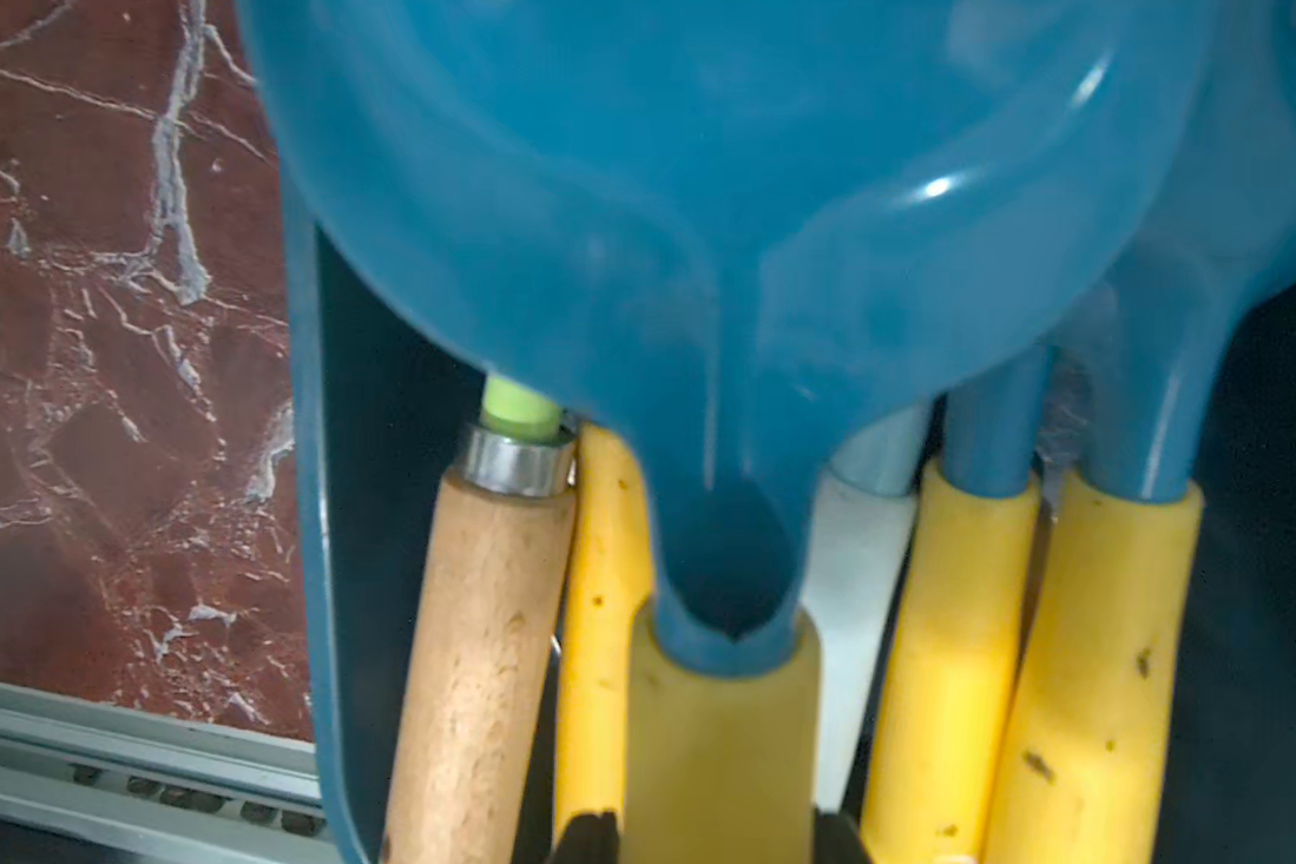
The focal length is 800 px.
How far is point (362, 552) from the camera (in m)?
0.136
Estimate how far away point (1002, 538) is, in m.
0.121
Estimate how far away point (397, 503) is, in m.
0.142
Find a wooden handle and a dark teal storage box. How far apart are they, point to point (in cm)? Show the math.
Wooden handle: pixel (499, 536), depth ≈ 12.6 cm
Dark teal storage box: pixel (1277, 811), depth ≈ 12.2 cm
Offset in the image plane ≈ 12.7 cm
Depth offset = 12.6 - 12.2 = 0.4 cm
Distance = √(offset in the image plane² + depth offset²) = √(12.7² + 0.4²) = 12.7 cm
